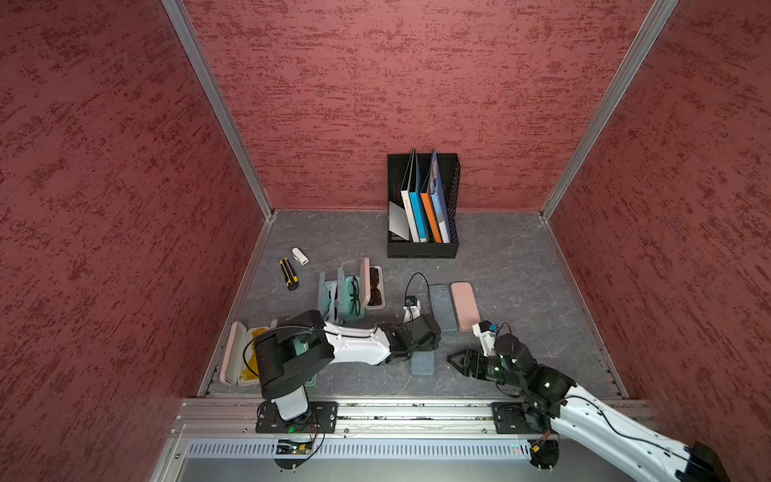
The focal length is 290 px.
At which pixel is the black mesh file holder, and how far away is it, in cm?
(396, 248), 104.1 cm
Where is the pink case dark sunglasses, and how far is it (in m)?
(372, 285), 0.992 m
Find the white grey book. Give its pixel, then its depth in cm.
(414, 233), 100.0 cm
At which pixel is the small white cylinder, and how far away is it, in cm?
(298, 255), 105.2 cm
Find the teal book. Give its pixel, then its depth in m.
(423, 223), 0.963 m
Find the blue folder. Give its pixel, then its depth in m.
(443, 221), 0.946 m
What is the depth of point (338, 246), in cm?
111.5
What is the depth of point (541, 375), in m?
0.64
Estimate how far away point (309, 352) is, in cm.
45.8
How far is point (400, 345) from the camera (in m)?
0.65
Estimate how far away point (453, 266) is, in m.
1.07
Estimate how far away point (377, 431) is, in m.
0.74
